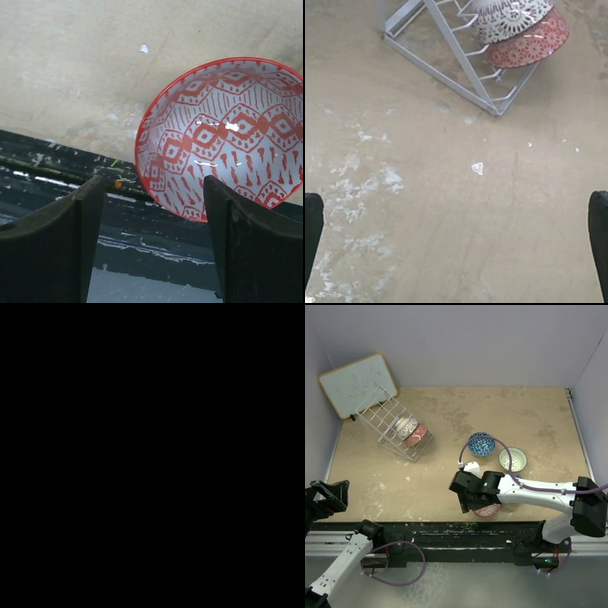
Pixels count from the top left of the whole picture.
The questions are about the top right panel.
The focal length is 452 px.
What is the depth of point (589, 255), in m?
0.569
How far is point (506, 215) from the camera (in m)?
0.561
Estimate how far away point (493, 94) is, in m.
0.636
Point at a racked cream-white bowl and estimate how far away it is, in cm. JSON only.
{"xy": [511, 6], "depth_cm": 52.0}
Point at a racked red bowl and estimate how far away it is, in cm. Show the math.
Pixel: (527, 43)
Opposite edges: (493, 66), (565, 23)
Apparent size = √((565 - 493)² + (66 - 23)²) = 84 px
Real size ≈ 10.5 cm
Distance from the camera = focal length · real size / apparent size = 452 · 10.5 / 84 = 56.5 cm
